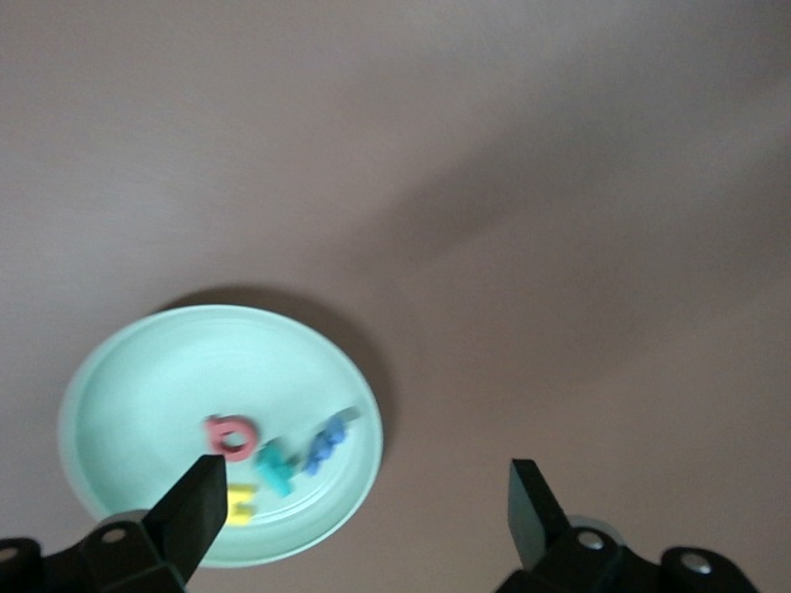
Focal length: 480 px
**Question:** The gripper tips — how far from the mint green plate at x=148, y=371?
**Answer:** Measured at the fingertips, my distance to the mint green plate at x=148, y=371 is 0.214m.

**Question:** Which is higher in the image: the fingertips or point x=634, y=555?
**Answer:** The fingertips are higher in the image.

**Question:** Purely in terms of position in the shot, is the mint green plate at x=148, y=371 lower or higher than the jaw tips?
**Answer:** In the shot, the mint green plate at x=148, y=371 appears higher than the jaw tips.

